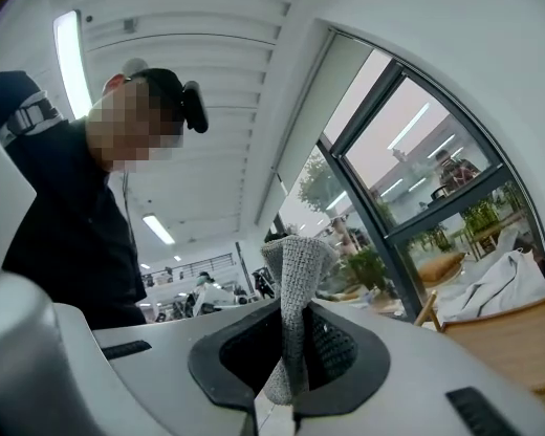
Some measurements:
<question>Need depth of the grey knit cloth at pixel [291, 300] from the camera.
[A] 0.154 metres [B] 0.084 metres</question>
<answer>[B] 0.084 metres</answer>
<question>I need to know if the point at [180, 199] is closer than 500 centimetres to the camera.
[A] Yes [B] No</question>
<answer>[A] Yes</answer>
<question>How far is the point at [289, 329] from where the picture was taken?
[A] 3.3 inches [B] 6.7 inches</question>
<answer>[A] 3.3 inches</answer>
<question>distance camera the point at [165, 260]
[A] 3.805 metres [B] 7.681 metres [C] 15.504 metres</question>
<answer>[A] 3.805 metres</answer>
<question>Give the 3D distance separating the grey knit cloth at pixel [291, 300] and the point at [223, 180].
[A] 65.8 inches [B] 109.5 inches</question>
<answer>[B] 109.5 inches</answer>
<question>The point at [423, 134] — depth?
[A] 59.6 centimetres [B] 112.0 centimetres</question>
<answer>[A] 59.6 centimetres</answer>
